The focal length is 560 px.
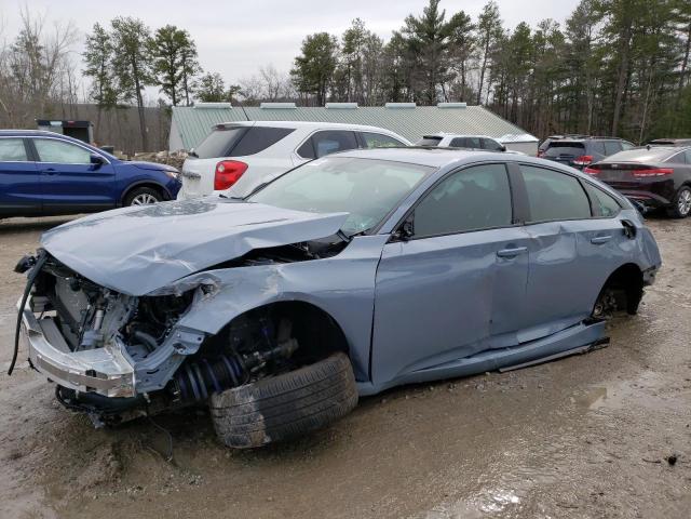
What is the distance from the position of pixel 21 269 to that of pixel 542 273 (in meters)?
3.36

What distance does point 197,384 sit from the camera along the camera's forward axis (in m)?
2.74

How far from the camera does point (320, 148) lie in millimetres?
7891

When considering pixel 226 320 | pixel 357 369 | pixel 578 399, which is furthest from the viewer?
pixel 578 399

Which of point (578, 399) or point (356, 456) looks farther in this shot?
point (578, 399)

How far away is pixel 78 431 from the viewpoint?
315cm

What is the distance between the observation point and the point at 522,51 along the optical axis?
57156mm

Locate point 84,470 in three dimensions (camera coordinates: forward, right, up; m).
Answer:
(2.77, -1.30, -1.05)

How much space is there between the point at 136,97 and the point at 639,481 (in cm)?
5303

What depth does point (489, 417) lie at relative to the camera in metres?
3.43

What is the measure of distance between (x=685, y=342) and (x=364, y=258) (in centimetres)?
343

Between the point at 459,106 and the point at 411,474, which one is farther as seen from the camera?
the point at 459,106

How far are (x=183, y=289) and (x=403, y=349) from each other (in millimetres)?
1327

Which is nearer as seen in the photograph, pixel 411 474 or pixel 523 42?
pixel 411 474

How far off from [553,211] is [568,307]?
743mm

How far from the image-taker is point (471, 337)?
3592mm

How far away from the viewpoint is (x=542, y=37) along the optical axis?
57375 mm

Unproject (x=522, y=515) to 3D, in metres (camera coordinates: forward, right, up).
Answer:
(2.55, 0.81, -1.17)

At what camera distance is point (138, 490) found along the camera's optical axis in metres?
2.63

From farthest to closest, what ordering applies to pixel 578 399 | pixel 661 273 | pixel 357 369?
pixel 661 273, pixel 578 399, pixel 357 369

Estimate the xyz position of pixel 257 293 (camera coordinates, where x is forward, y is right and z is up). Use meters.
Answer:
(2.68, -0.42, -0.16)

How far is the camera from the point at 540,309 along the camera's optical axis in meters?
4.00

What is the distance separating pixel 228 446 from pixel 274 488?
1.01 feet
